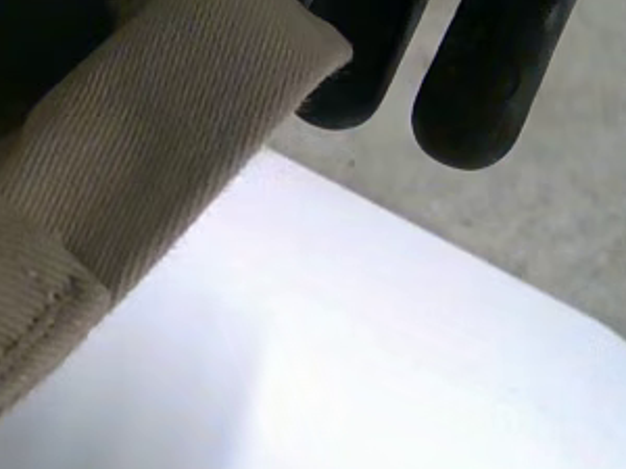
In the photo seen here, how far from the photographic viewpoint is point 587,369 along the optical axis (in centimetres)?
55.0

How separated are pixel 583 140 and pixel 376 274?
0.187 meters

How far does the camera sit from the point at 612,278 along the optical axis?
629 mm

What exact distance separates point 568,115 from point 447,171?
0.293ft

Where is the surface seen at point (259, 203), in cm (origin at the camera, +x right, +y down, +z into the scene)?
(-3.4, -2.0, 51.3)

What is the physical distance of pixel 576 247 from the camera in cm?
62.0

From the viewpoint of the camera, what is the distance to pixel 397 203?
612mm

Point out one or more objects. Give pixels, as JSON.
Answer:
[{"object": "waistband", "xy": [182, 96]}]

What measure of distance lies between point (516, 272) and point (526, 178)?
74 mm

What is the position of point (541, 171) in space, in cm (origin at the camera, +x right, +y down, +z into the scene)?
(15.9, -4.5, 59.8)

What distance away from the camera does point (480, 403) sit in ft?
1.428

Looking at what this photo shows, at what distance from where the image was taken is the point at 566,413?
1.562ft

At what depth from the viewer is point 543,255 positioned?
2.052ft

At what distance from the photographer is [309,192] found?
22.21 inches
